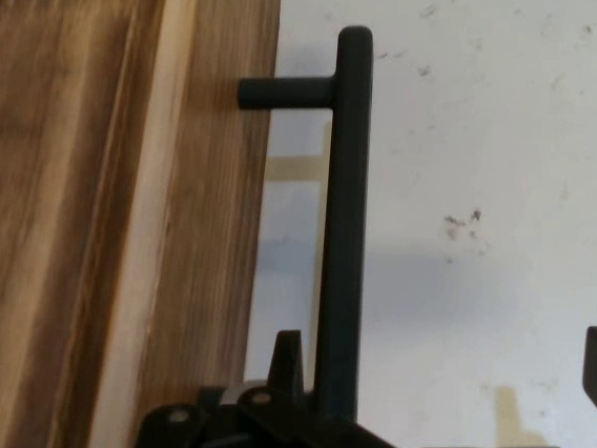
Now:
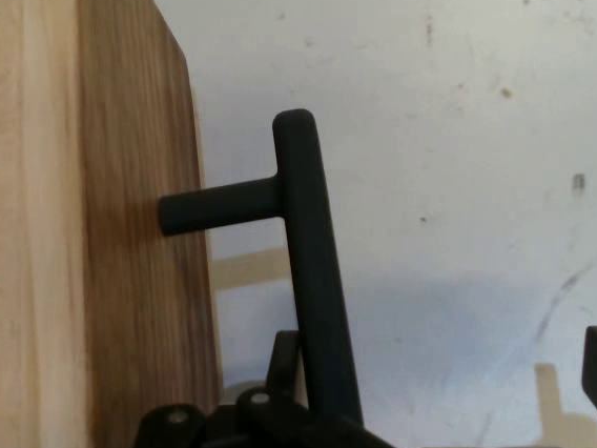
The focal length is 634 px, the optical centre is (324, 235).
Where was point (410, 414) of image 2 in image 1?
out of view
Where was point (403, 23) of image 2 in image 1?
out of view
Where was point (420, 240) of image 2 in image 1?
out of view
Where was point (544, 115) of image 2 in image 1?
out of view
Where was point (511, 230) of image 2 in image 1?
out of view
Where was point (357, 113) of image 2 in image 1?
out of view
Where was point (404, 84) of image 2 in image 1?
out of view
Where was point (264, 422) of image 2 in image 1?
on the gripper
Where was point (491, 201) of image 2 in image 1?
out of view
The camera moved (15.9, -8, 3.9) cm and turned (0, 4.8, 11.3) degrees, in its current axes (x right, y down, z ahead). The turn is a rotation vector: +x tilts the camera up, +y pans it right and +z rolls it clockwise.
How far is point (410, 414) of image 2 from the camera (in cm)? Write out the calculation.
Same point in image 1: out of view, so can't triangulate
Depth ≈ 24.0 cm
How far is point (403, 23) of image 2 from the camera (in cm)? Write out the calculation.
Same point in image 1: out of view, so can't triangulate
Depth ≈ 29.3 cm
